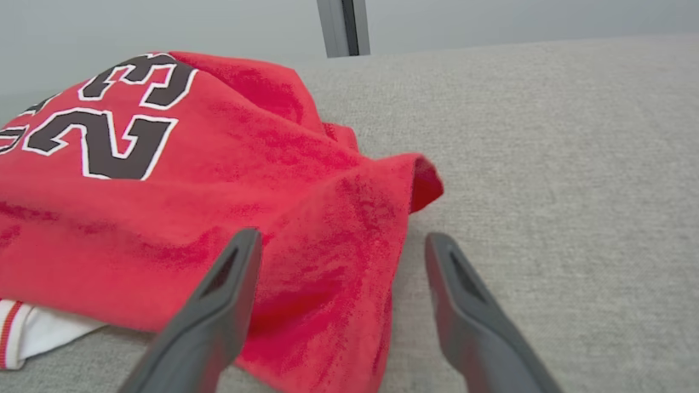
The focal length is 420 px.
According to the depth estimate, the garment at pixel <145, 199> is 175mm from the camera.
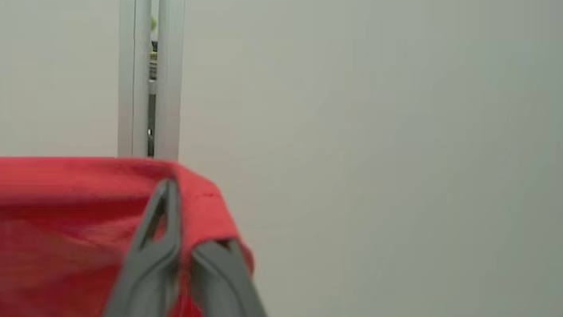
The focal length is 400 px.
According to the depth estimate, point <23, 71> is 455mm from the camera.
